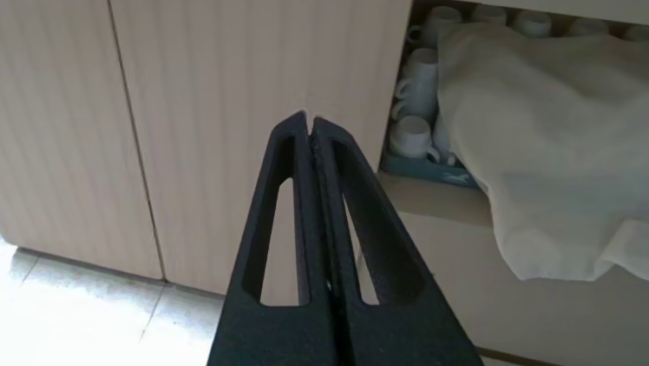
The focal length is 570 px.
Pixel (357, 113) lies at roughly 811 millimeters from the camera.
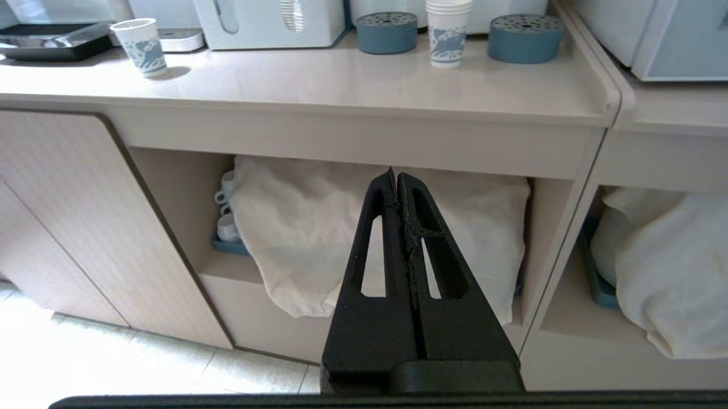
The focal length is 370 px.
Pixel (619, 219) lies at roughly 748 millimeters from the camera.
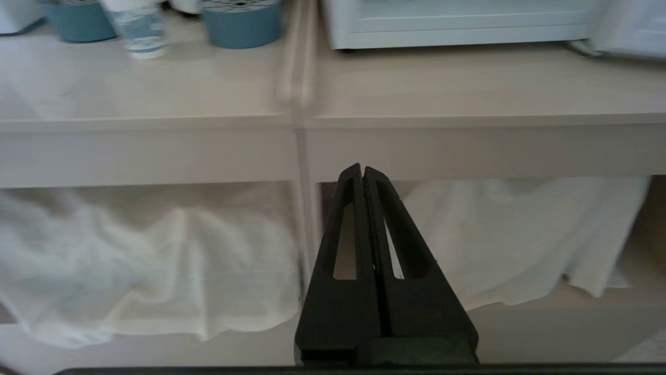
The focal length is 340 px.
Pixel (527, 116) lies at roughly 372 millimeters from the camera.
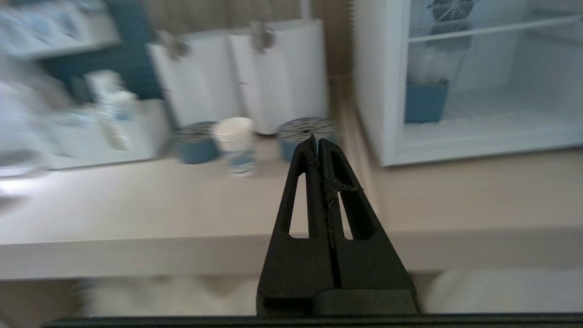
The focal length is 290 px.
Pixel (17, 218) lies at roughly 572 millimeters from the camera.
